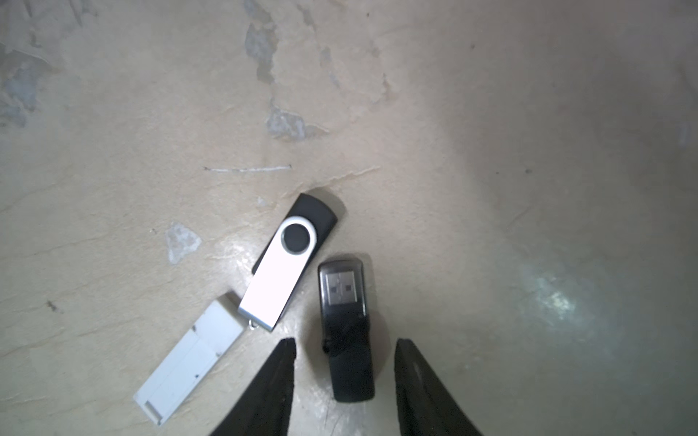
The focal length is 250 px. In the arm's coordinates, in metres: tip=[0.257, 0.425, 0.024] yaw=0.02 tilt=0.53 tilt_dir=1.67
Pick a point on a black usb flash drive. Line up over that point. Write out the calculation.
Black usb flash drive: pixel (340, 274)
Going straight down, the gripper lands at: (347, 349)
Gap right in the image: about -0.002 m
Gap up in the image: about 0.028 m
Image right, in the arm's axes = (cos(yaw), sin(yaw)) = (cos(0.02), sin(0.02)) = (1.000, 0.020)
Image up, in the arm's axes = (-sin(yaw), cos(yaw)) = (-0.020, 1.000)
Move = gap right * image right + gap up * image up = -0.002 * (1.000, 0.020) + 0.028 * (-0.020, 1.000) = (-0.003, 0.028) m
New position = tip + move = (0.257, 0.425) + (-0.003, 0.028) = (0.254, 0.453) m
Length of the move = sqrt((-0.003)^2 + 0.028^2) = 0.028 m
Already lined up (within 0.02 m)? 0.028 >= 0.02, so no
